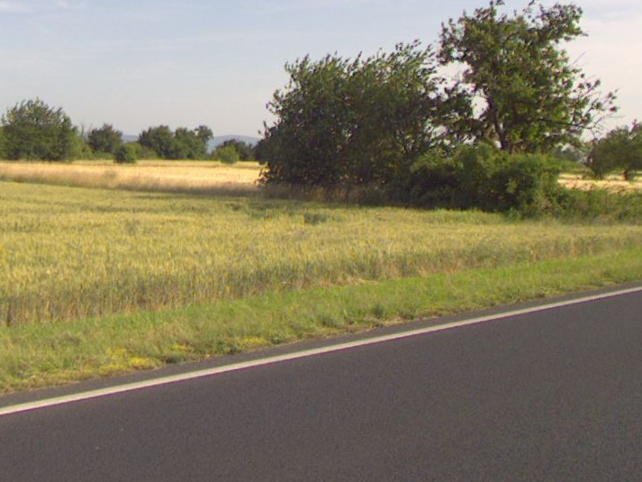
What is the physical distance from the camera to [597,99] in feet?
122

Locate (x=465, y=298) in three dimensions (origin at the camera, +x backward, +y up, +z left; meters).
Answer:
(-11.44, -0.64, -1.65)

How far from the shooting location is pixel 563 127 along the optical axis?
3747 centimetres

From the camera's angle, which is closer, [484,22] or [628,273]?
[628,273]

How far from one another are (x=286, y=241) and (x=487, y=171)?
77.9ft

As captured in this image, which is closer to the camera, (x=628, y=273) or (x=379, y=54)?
(x=628, y=273)

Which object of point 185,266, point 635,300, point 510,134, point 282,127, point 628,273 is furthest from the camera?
point 282,127

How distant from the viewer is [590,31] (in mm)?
39341

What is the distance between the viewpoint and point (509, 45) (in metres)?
38.4

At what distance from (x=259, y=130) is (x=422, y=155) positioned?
1133 cm

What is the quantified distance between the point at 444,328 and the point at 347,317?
945 millimetres

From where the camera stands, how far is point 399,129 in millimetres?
43127

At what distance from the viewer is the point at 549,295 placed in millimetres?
12550

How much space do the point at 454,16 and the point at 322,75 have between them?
6568mm

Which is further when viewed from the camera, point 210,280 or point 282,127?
point 282,127

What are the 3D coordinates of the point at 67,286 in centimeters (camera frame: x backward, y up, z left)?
(-1118, -58, 323)

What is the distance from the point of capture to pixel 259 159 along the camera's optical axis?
4911 centimetres

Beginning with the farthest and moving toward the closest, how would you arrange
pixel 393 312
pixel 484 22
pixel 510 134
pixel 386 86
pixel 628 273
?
1. pixel 386 86
2. pixel 510 134
3. pixel 484 22
4. pixel 628 273
5. pixel 393 312

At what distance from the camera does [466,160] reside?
42326mm

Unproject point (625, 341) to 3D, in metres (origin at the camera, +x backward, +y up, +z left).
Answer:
(-9.21, -0.88, -2.72)

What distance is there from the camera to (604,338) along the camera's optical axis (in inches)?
369

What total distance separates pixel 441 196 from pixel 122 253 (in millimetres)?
26030

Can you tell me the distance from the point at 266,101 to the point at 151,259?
34.1 meters
